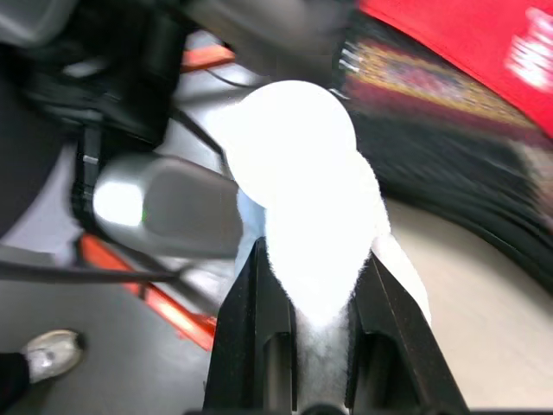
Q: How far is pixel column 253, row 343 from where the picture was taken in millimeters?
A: 60 millimeters.
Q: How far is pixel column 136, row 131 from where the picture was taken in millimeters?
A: 272 millimeters.
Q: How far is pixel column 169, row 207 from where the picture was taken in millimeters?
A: 302 millimeters.
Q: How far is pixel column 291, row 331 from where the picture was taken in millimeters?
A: 61 millimeters.
